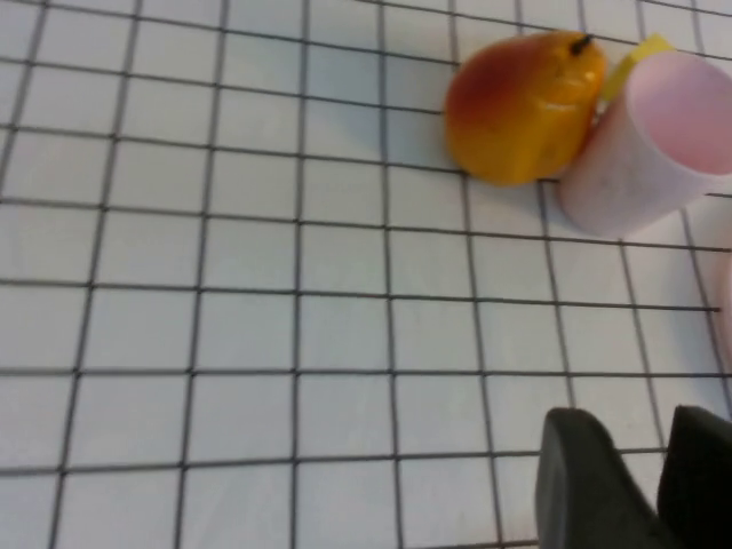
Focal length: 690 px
Is the cup located at (647, 144) nearer than 600 millimeters to the camera or not?
[A] Yes
[B] No
Answer:
A
Find the depth of pixel (530, 165).
[A] 1753 millimeters
[B] 399 millimeters
[C] 837 millimeters
Answer:
B
how far away is pixel (348, 341) from the camera in this shot
[A] 369 millimeters
[B] 186 millimeters
[C] 262 millimeters
[D] 519 millimeters
Answer:
A
Camera distance of pixel (397, 480)?
[A] 343 millimeters
[B] 173 millimeters
Answer:
A
Using depth, how far is the cup located at (647, 144) from pixel (128, 292)?
[A] 392 millimeters
[B] 183 millimeters
[C] 574 millimeters
[D] 267 millimeters
Answer:
D
is pixel (119, 253) behind pixel (653, 278) depth-wise
[A] No
[B] Yes
Answer:
A
